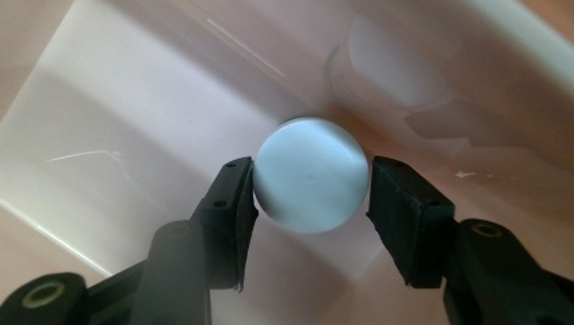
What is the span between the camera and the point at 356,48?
0.479ft

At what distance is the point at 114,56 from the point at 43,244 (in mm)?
108

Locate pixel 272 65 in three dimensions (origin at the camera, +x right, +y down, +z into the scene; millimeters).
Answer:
(-7, -49, 148)

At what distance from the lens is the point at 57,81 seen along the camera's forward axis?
15.1cm

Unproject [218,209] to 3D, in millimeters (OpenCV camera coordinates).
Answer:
(-17, 11, 73)

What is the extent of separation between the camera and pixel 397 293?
0.541 ft

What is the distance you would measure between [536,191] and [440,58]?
0.089 meters

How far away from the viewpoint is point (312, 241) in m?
0.162

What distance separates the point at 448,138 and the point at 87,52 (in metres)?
0.192

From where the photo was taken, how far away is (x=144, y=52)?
149 mm

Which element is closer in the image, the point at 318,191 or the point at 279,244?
the point at 318,191

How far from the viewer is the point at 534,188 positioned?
156 millimetres

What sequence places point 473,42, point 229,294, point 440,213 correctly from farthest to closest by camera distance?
point 229,294, point 473,42, point 440,213

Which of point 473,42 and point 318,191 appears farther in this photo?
point 473,42

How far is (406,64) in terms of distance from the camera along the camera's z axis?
14.7 centimetres

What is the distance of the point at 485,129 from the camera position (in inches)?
5.99

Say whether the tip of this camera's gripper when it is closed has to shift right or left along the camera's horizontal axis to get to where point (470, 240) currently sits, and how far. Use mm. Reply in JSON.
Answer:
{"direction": "right", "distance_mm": 31}

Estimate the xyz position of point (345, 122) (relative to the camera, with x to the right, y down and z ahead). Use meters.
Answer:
(0.031, -0.021, 0.152)

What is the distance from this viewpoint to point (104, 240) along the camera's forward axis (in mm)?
163

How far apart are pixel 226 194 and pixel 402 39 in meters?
0.121

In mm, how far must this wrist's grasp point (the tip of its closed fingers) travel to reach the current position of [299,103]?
55

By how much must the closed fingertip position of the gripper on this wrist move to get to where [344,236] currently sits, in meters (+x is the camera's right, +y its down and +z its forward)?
(0.023, 0.032, 0.049)

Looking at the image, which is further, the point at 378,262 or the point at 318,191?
the point at 378,262

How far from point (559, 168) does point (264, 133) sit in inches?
6.19

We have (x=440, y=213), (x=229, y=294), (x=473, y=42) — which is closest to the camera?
(x=440, y=213)

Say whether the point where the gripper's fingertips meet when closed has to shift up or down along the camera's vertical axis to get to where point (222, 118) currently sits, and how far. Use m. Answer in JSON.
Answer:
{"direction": "up", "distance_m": 0.032}

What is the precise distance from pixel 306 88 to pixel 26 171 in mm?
157
